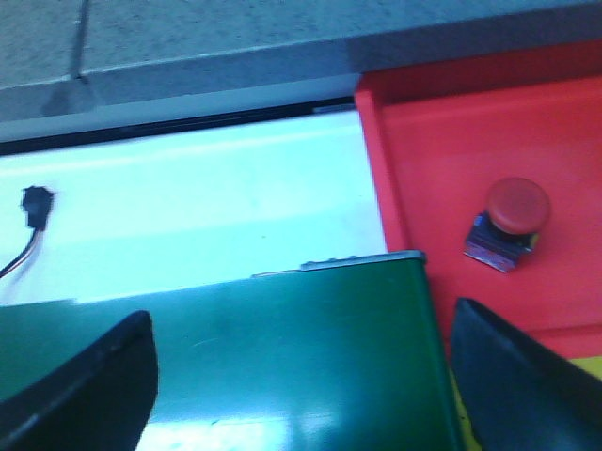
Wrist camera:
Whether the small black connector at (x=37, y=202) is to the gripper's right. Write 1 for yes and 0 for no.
0

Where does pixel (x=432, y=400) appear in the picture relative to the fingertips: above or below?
below

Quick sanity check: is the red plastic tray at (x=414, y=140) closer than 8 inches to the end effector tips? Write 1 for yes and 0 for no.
0

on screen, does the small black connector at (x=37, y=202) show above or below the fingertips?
above

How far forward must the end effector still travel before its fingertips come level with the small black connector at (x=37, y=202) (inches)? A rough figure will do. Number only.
11

